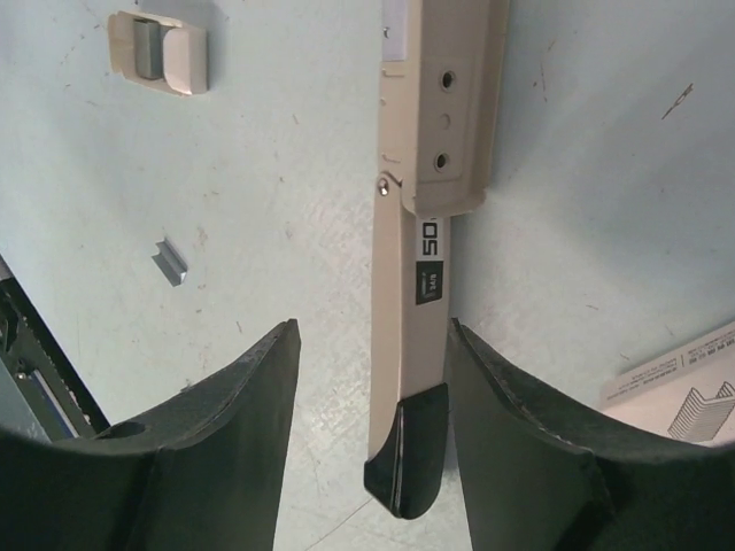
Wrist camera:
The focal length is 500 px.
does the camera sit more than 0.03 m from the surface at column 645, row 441 yes
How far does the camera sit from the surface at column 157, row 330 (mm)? roughly 347 mm
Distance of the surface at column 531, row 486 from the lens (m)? roughly 0.070 m
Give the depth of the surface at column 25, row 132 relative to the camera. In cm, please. roughly 38.6 cm
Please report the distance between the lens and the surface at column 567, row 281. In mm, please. roughly 167 mm
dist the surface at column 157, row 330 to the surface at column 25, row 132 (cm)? roughly 19.4 cm
